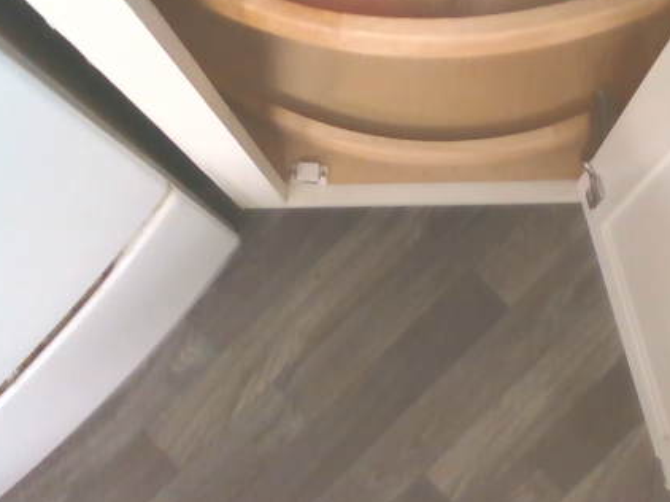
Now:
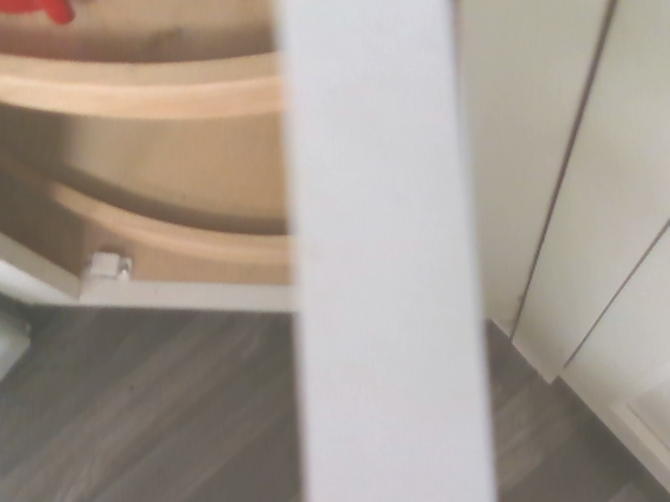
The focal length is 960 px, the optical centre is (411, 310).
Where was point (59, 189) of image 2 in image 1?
[277, 110]
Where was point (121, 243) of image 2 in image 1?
[317, 154]
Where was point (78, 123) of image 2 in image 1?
[283, 54]
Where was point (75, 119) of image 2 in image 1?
[280, 51]
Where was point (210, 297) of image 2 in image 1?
[394, 196]
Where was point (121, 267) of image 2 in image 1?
[320, 174]
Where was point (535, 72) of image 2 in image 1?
out of view
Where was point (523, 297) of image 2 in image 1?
hidden
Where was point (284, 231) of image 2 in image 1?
[459, 137]
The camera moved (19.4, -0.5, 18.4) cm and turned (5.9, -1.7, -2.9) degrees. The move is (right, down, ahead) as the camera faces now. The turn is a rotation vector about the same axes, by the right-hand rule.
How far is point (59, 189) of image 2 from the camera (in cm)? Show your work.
Match in image 1: (277, 110)
Lens distortion: small
Without the rotation = (277, 110) rotated by (-5.9, 1.7, 2.9) degrees = (315, 206)
Parallax in x = 315 - 59 = 256 px
Pixels from centre = 315 - 411 = -96 px
Depth = (focal length * move right - pixels from centre * move ahead) / parallax = (960 * 19.4 - (-96) * 18.4) / 256 = (18624 - (-1766.4)) / 256 = 20390.4 / 256 = 79.7 cm
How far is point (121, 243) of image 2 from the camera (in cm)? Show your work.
Match in image 1: (317, 154)
Lens distortion: small
Without the rotation = (317, 154) rotated by (-5.9, 1.7, 2.9) degrees = (352, 251)
Parallax in x = 352 - 121 = 231 px
Pixels from centre = 352 - 411 = -59 px
Depth = (focal length * move right - pixels from centre * move ahead) / parallax = (960 * 19.4 - (-59) * 18.4) / 231 = (18624 - (-1085.6)) / 231 = 19709.6 / 231 = 85.3 cm
